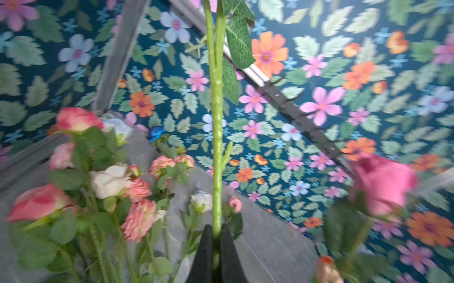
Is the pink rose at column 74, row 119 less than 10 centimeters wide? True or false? True
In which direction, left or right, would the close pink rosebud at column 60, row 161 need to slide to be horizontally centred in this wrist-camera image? Right
